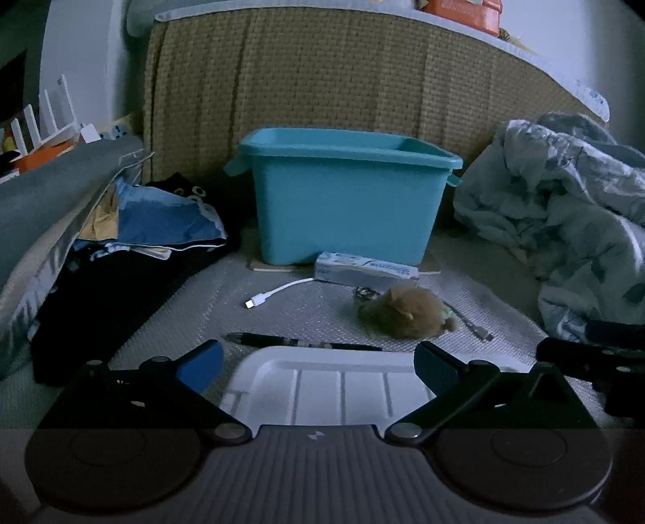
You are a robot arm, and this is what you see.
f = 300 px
Where in the image can you see the teal storage bin?
Answer:
[347, 202]
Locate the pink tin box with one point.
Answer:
Not in view
Find a brown plush toy and give the pixel.
Answer:
[407, 312]
Do you have the grey textured mat in sight?
Answer:
Yes
